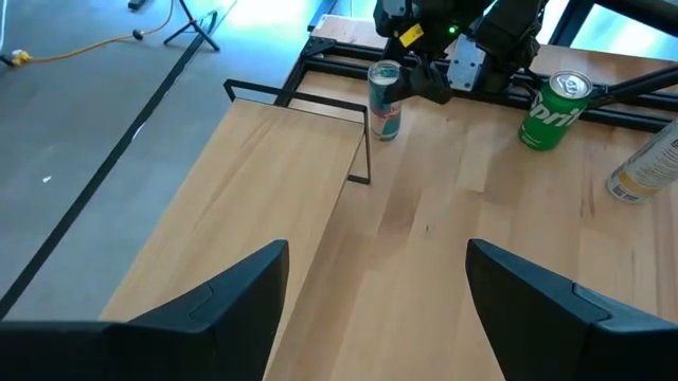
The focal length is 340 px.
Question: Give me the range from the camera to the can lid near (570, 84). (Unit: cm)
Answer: 48 centimetres from the camera.

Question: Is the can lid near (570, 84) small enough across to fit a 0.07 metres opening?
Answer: Yep

